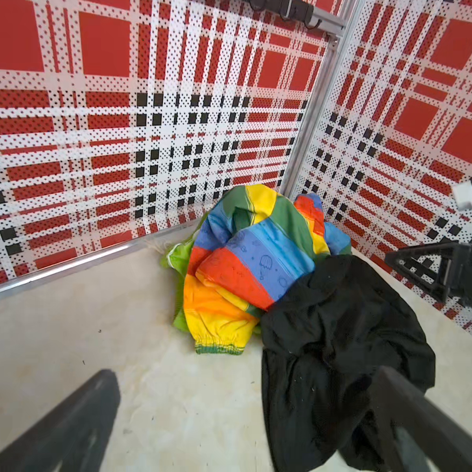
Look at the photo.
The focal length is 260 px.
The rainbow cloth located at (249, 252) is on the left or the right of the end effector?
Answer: right
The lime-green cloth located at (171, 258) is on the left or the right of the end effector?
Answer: left
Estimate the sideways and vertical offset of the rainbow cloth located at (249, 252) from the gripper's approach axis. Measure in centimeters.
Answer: right by 1.4 centimeters and down by 13.3 centimeters
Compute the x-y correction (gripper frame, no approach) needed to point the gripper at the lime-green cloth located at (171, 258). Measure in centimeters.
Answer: left by 12.9 centimeters and down by 17.0 centimeters
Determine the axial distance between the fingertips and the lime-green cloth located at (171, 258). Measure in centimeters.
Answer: 35.8 centimeters
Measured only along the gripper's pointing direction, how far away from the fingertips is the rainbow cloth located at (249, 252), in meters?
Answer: 0.312 meters
